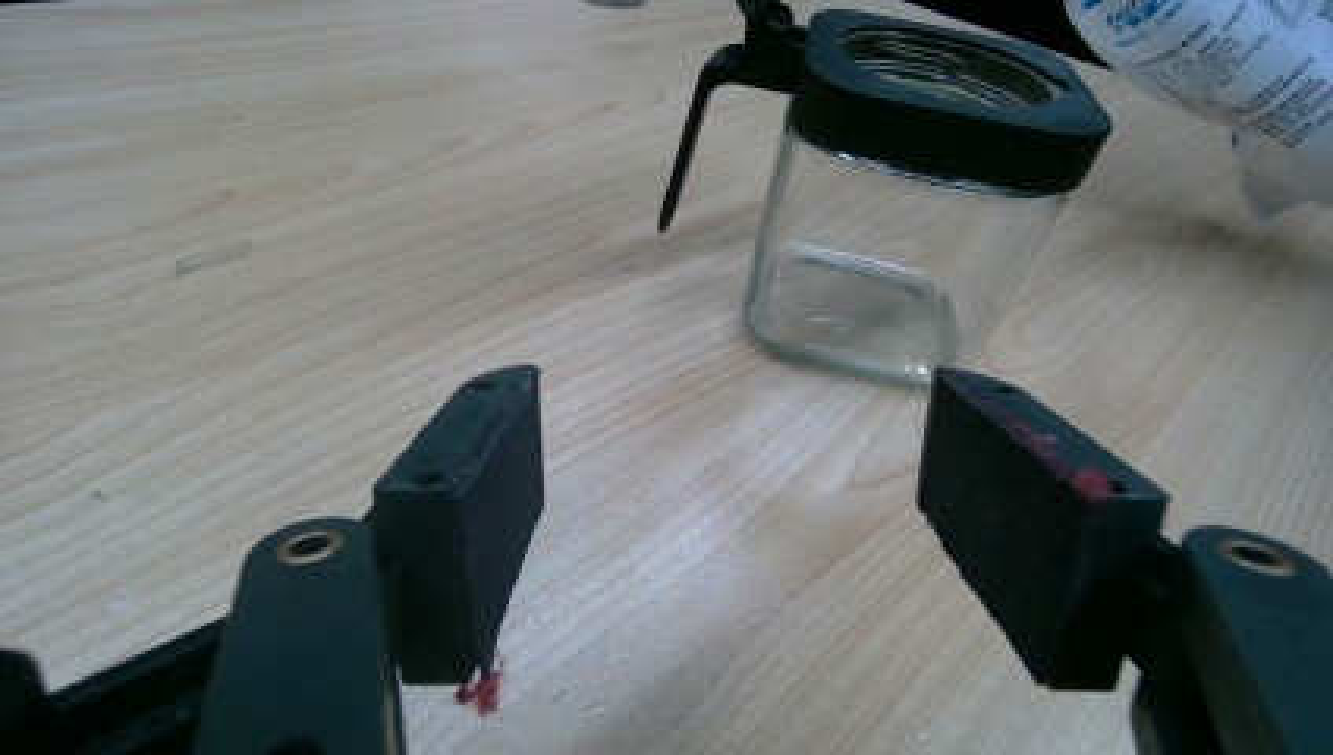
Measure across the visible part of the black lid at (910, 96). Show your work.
Actual span ≈ 6.9 cm
Edge pixels: (800, 77), (1109, 133)
Span in pixels = √((1109 − 800)² + (133 − 77)²) = 314 px
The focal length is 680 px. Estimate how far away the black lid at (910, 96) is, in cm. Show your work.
Depth = focal length × actual span ÷ span in pixels = 680 × 6.9 ÷ 314 = 14.9 cm
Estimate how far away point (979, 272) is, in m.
0.18
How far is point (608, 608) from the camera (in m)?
0.14
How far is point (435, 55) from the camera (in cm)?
35.9
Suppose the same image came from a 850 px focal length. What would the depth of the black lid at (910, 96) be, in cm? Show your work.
Depth = focal length × actual span ÷ span in pixels = 850 × 6.9 ÷ 314 = 18.7 cm
